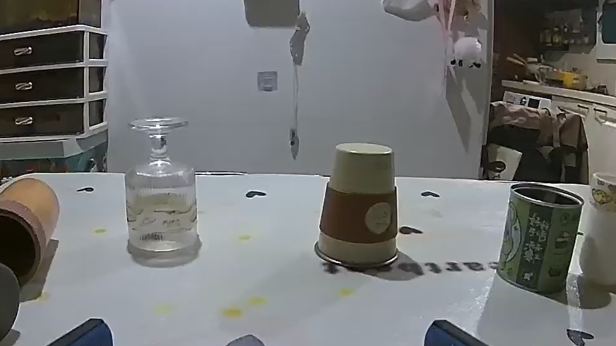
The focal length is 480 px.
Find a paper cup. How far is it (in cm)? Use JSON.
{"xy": [359, 206], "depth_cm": 41.6}
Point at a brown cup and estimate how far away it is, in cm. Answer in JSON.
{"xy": [14, 230], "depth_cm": 38.4}
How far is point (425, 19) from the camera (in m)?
1.207
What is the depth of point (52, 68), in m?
1.052
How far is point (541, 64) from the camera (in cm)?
275.0
